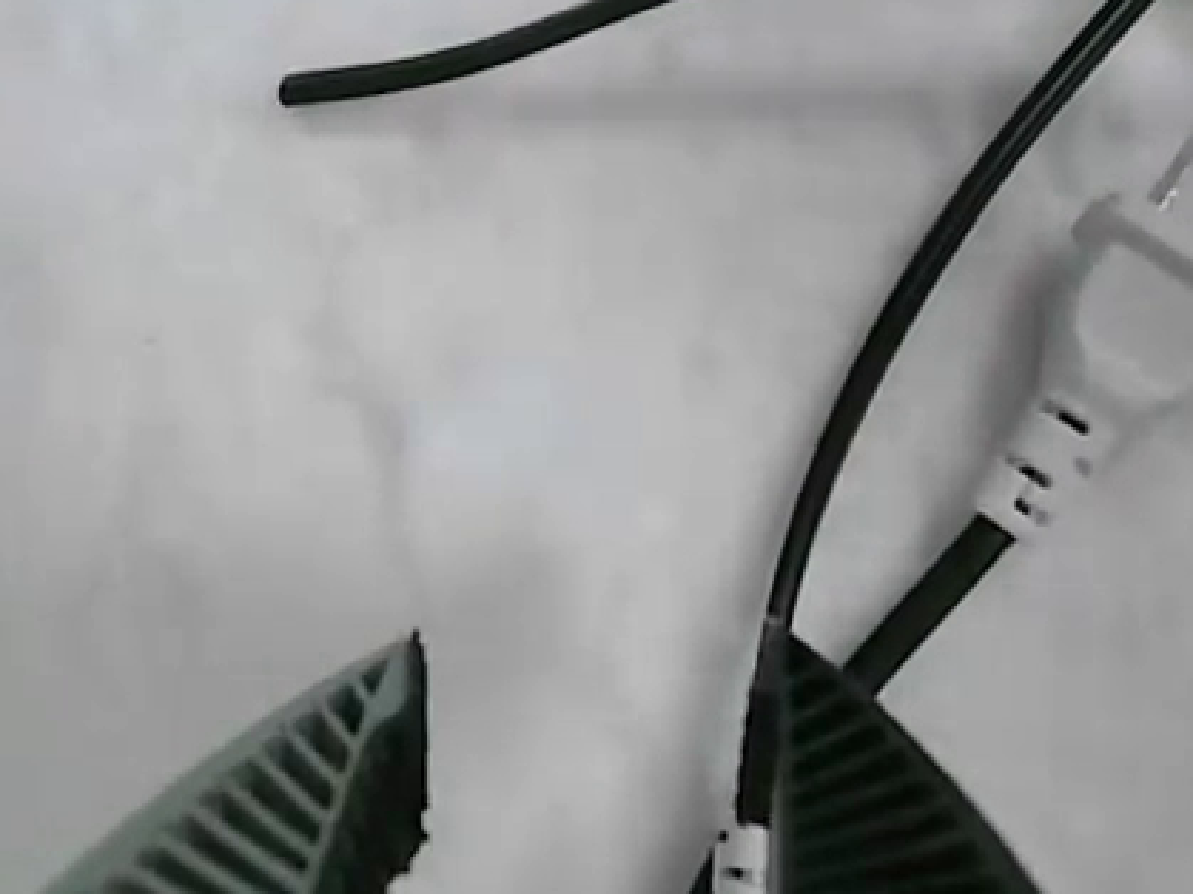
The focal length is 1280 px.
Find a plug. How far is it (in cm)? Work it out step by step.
Location: (1157, 306)
Edges: (1072, 254), (1188, 391)
Apparent span = sqrt((1188 - 1072)**2 + (391 - 254)**2) = 180 px
Real span ~ 2.1 cm
Distance = focal length * real span / apparent span = 1280 * 2.1 / 180 = 14.9 cm
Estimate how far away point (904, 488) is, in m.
0.156
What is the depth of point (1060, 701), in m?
0.150
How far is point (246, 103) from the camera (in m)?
0.175
